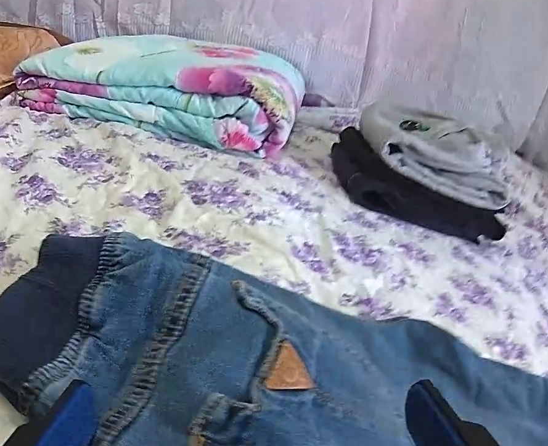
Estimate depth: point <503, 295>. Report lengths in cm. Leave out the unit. 43
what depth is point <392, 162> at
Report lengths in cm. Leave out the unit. 51
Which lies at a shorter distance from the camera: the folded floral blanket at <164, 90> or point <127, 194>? point <127, 194>
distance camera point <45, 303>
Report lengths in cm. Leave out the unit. 14
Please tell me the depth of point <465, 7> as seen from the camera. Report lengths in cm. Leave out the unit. 75
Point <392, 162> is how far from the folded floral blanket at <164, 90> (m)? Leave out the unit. 0.34
